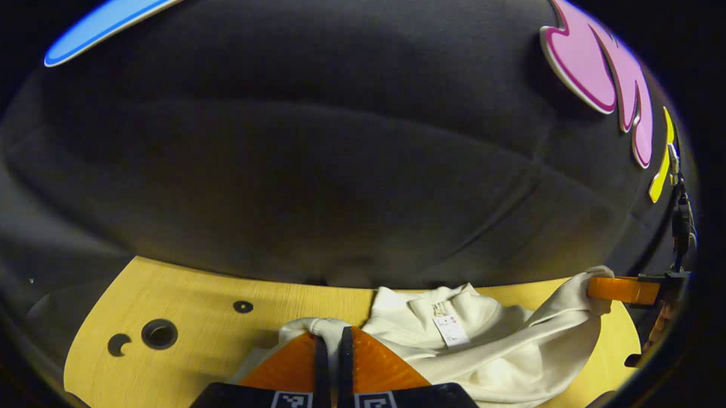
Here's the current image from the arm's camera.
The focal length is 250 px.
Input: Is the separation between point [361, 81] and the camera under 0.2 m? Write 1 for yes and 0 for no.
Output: 1
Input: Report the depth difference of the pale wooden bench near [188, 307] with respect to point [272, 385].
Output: ~0.154 m.
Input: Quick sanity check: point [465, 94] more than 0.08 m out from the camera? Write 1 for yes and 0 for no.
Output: 1
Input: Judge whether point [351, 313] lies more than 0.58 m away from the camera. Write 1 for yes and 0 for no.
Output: 0
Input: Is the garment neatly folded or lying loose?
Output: It is lying loose and crumpled, with part of it held up by a gripper.
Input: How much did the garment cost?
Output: The photo can't show that.
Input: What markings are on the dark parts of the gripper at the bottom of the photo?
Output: They have black and white square markers that look like printed codes.
